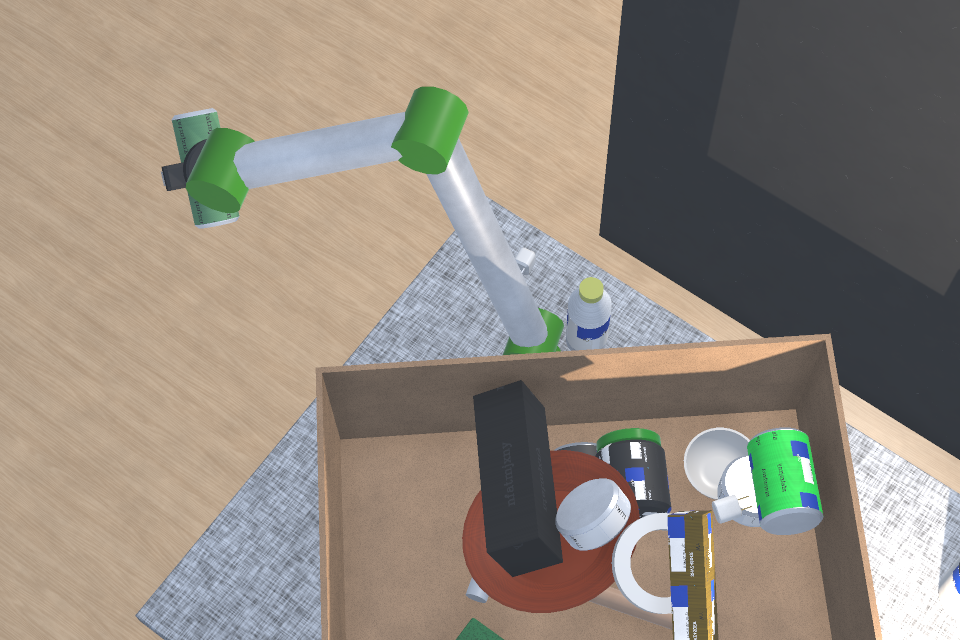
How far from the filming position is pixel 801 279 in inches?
102.28

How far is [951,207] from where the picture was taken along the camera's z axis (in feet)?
7.17

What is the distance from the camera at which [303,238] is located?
2.95 metres

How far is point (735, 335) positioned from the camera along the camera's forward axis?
2.85m

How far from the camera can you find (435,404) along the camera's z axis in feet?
6.49

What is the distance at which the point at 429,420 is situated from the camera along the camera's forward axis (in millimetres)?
2024

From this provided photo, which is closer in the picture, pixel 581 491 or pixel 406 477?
pixel 581 491

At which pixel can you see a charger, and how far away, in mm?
(525, 260), 2136 mm

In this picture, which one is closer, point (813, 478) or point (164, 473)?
point (813, 478)

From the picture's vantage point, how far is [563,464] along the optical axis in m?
1.93

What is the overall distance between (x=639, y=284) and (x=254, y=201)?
72.6 cm

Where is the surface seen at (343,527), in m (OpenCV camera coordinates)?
(-0.171, 0.259, 2.014)

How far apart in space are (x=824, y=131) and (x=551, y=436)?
590 mm

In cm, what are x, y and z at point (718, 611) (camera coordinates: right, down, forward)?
(29.0, 35.5, 196.0)

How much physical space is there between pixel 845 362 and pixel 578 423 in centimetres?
82.4

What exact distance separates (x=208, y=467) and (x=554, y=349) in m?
0.96

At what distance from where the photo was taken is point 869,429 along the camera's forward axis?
2768mm
